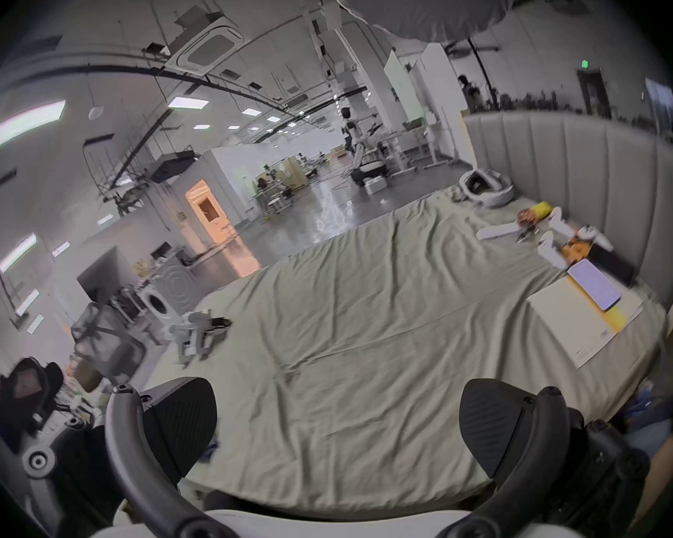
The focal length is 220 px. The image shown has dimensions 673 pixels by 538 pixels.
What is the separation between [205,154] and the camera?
5859 mm

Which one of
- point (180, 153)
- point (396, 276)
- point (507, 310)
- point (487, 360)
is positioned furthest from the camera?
point (180, 153)

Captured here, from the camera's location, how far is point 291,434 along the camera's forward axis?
374 mm

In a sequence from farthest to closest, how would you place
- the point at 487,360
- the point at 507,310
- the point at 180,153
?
the point at 180,153 > the point at 507,310 > the point at 487,360

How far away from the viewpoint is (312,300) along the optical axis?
2.526 ft

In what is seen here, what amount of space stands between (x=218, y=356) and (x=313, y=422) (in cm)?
52.7

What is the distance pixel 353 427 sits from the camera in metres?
0.35

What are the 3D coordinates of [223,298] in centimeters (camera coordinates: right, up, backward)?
(-67.7, -17.3, -120.7)

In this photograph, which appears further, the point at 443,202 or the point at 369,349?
the point at 443,202

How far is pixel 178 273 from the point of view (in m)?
2.42

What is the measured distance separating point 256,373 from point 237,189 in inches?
289.97

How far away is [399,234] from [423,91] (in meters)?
3.68

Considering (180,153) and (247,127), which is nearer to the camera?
(180,153)

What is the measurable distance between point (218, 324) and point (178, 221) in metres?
7.62

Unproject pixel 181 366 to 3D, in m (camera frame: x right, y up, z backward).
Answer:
(-0.717, -0.440, -0.791)

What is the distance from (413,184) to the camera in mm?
3007

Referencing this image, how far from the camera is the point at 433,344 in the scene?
427 millimetres

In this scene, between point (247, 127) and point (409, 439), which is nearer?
point (409, 439)

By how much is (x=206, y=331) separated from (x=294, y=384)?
0.58 meters

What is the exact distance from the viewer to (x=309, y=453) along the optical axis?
1.073ft

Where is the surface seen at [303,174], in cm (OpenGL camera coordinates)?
(-107.8, 310.6, -680.6)

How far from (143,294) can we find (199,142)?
6491mm

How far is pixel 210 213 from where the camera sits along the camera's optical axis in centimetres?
688.5
